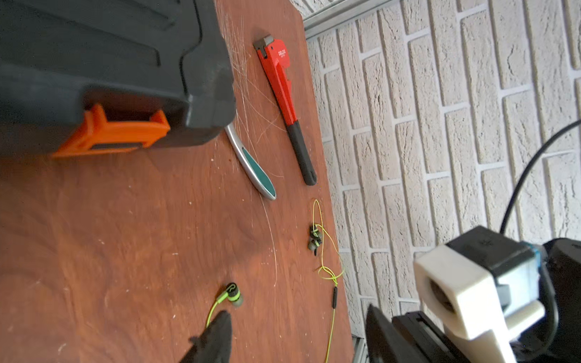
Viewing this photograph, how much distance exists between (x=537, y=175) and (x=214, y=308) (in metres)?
0.56

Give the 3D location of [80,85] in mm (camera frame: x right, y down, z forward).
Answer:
(-72, -31, 85)

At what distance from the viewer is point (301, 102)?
0.45m

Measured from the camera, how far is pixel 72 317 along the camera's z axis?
134mm

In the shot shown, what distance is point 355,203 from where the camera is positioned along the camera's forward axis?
56.4cm

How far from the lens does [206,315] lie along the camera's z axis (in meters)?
0.20

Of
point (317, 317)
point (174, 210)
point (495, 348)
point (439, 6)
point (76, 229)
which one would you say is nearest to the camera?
point (495, 348)

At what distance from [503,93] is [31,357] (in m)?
0.63

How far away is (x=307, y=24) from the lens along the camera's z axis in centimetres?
54.1

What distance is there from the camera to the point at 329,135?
57.6 centimetres

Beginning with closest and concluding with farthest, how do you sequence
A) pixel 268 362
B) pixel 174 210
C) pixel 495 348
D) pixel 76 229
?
pixel 495 348
pixel 76 229
pixel 174 210
pixel 268 362

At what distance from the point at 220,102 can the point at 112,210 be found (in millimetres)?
96

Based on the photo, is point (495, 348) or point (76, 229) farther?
point (76, 229)

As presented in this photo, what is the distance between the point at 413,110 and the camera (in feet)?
1.58

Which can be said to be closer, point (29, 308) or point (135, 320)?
point (29, 308)

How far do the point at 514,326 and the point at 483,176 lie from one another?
434 millimetres

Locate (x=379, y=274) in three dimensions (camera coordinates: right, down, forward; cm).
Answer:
(21.5, 21.0, 55.8)

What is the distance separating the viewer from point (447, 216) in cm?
47.9

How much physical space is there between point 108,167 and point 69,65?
3.62 inches

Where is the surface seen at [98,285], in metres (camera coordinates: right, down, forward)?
(-0.114, 0.058, 0.146)

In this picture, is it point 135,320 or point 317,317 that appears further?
point 317,317

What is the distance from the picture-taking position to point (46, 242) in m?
0.13

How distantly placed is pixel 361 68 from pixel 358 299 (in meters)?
0.52
